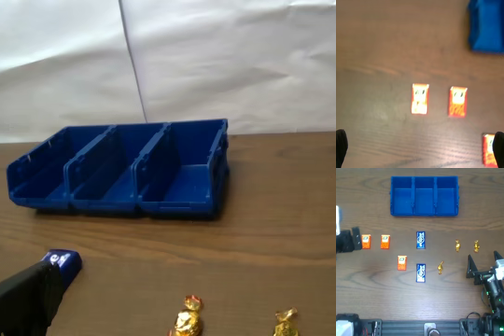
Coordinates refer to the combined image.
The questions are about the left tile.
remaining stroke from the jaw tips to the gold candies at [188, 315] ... 99 mm.
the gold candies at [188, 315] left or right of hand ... Left.
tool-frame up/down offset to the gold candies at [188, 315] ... Down 161 mm.
